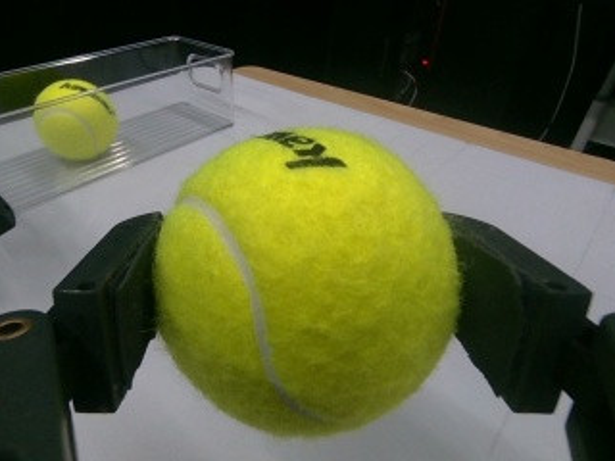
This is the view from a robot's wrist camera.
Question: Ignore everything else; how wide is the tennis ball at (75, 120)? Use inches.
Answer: 2.2

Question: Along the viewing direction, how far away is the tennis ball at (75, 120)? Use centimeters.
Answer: 30.9

